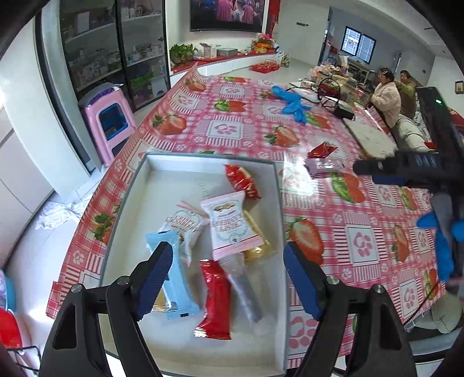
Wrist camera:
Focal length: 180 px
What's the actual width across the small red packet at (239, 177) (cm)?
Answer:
2.8 cm.
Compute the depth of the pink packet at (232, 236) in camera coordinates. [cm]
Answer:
19.1 cm.
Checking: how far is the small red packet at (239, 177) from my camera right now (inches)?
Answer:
9.4 in.
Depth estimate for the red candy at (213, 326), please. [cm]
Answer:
14.6 cm.
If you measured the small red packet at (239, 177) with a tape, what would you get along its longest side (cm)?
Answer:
5.5 cm.
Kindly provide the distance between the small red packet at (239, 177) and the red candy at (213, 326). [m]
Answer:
0.185 m.
